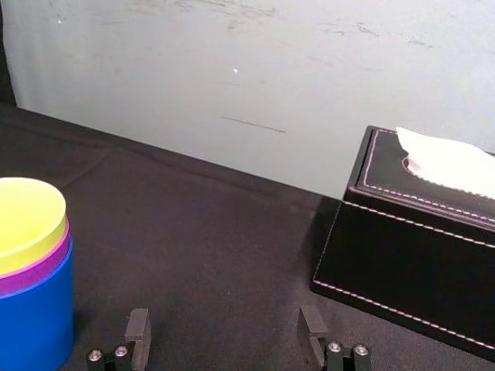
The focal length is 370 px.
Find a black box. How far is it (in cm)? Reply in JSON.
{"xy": [421, 257], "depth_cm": 23.0}
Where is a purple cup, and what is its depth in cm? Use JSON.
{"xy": [3, 276], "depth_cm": 15.1}
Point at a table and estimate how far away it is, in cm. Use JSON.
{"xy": [207, 229], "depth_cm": 33.9}
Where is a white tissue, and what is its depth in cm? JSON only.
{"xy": [448, 160], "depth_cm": 24.8}
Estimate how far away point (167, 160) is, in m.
0.439
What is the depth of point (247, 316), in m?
0.261
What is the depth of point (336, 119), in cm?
60.1
